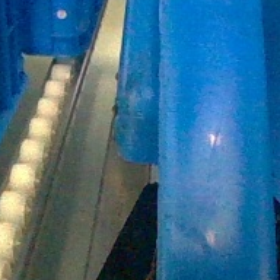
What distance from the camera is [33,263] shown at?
46.2 cm

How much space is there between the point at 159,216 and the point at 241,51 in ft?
0.08

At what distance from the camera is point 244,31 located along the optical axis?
0.274 ft

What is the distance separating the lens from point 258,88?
8.2 centimetres

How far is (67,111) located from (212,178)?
52.8 cm

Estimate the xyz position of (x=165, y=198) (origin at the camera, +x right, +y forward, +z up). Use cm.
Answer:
(0.3, 7.7, -0.7)

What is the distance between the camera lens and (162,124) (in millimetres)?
82

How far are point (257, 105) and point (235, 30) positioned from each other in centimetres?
1.2

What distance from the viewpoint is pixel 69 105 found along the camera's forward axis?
0.61 metres

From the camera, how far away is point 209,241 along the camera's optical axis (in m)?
0.07

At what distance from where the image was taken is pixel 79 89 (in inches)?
25.23

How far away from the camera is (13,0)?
52.3 centimetres

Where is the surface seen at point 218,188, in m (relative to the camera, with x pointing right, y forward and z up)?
(0.010, 0.076, -0.006)

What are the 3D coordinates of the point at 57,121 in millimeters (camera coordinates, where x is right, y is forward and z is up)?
(-80, 581, 19)

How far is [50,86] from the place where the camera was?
0.61m
